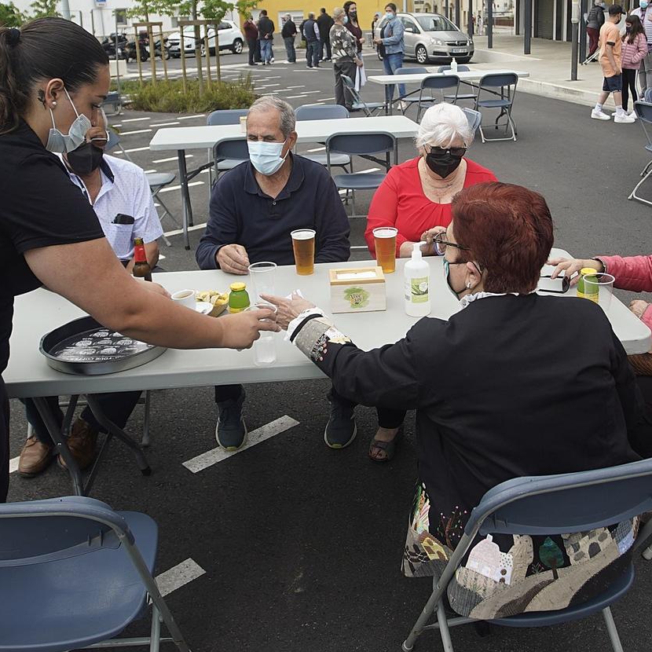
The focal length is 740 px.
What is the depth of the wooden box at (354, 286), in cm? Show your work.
Edge pixels: (329, 285), (385, 285)
Physical size ≈ 20.1 cm
Size in the image = 385 - 329 = 56 px
Depth = focal length * physical size / size in the image = 740 * 20.1 / 56 = 265.6 cm
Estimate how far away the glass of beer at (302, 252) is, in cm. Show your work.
Edge pixels: (303, 228), (303, 275)
Physical size ≈ 17.2 cm
Size in the image = 275 - 228 = 47 px
Depth = focal length * physical size / size in the image = 740 * 17.2 / 47 = 270.8 cm
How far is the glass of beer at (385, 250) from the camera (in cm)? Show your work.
Edge pixels: (384, 226), (388, 273)
Physical size ≈ 17.8 cm
Size in the image = sqrt((388 - 384)^2 + (273 - 226)^2) = 47 px
Depth = focal length * physical size / size in the image = 740 * 17.8 / 47 = 280.3 cm
